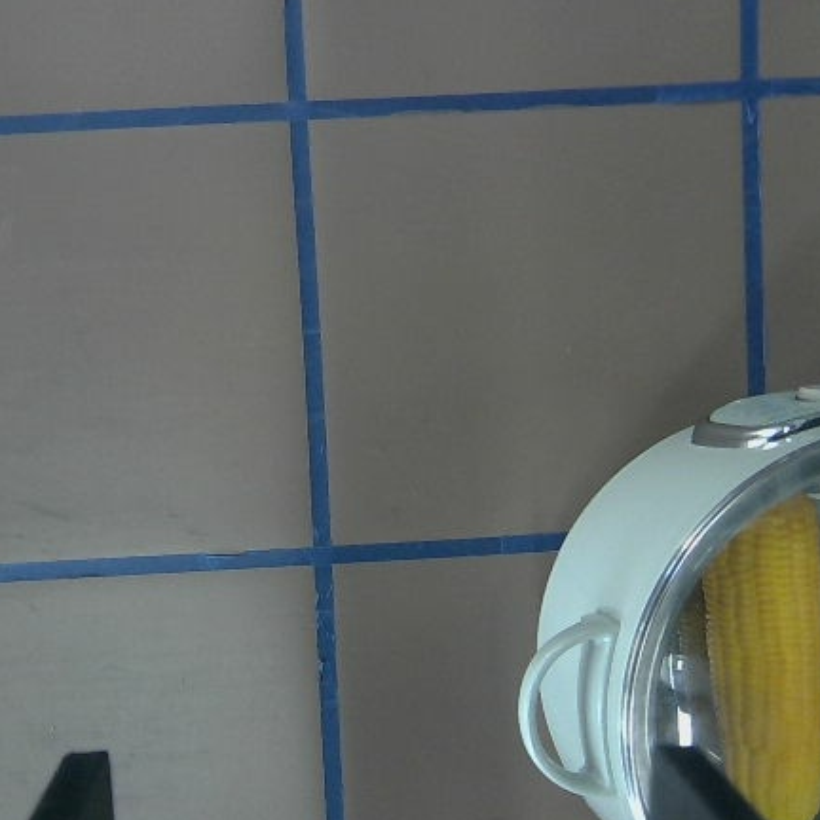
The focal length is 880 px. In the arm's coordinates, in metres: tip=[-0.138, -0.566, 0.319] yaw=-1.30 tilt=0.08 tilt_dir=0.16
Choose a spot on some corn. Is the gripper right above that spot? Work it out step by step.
Corn: at (765, 640)
Where the gripper would land: (323, 540)
Error right in the image ≈ 0.196 m
Error up in the image ≈ -0.035 m
Image right, in the arm's axes = (cos(yaw), sin(yaw)) = (cos(-1.30), sin(-1.30)) = (0.267, -0.964)
Image up, in the arm's axes = (-sin(yaw), cos(yaw)) = (0.964, 0.267)
Move = error right × image right + error up × image up = 0.196 × (0.267, -0.964) + (-0.035) × (0.964, 0.267) = (0.019, -0.198) m
Goal = tip + move = (-0.138, -0.566) + (0.019, -0.198) = (-0.119, -0.764) m
Distance to move = √(0.019² + (-0.198)²) = 0.199 m
Lined up (within 0.02 m)? 0.199 ≥ 0.02, so no
